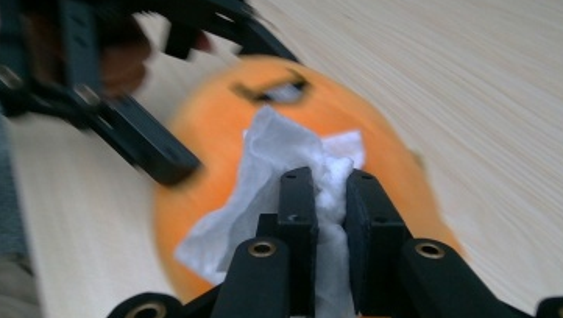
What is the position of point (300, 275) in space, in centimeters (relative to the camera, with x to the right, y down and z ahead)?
(0.4, 2.5, 7.2)

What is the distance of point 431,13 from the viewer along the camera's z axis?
38.2 cm

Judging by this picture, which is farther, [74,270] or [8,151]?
[8,151]

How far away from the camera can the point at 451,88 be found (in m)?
0.296

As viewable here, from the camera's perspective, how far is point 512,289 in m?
0.182

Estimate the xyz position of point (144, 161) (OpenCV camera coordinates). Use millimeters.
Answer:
(-50, 1, 126)

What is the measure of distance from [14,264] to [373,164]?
14.43 inches

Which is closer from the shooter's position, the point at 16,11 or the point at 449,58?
the point at 16,11

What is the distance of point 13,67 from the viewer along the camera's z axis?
112 mm

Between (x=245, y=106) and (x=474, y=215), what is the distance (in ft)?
0.553

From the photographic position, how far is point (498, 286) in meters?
0.183

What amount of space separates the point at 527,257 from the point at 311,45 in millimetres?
258

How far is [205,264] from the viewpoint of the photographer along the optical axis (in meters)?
0.093

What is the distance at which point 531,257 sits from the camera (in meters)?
0.193

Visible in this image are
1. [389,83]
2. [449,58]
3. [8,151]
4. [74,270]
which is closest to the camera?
[74,270]

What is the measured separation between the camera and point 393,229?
70 mm

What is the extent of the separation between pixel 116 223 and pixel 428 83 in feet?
0.900
